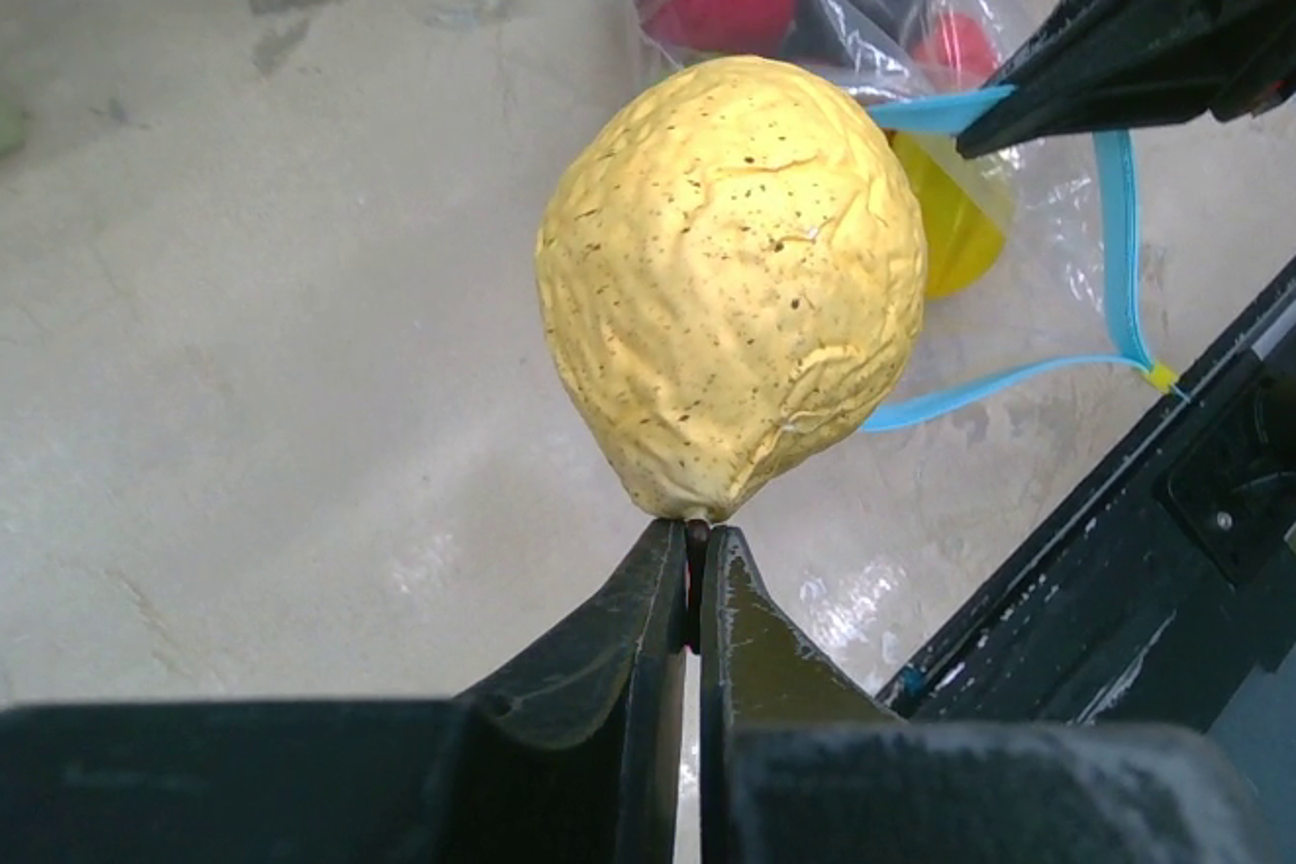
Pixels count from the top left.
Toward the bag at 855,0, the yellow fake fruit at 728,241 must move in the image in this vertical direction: up.
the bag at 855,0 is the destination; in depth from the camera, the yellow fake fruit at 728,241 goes farther
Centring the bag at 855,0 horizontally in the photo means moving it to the left.
